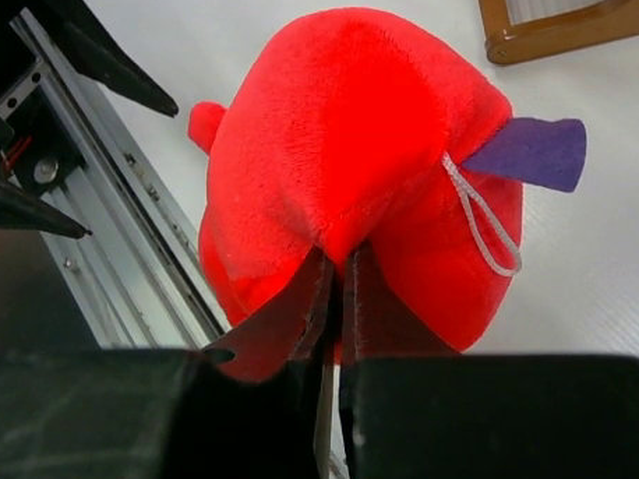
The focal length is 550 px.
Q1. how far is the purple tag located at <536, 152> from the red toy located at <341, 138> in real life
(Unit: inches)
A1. About 2.0 in.

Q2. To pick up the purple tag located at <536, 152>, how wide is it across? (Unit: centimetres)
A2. 2.4 cm wide.

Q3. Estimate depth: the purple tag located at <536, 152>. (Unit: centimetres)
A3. It's about 14.6 cm away.

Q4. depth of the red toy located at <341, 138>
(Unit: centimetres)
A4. The red toy located at <341, 138> sits about 14.2 cm away.

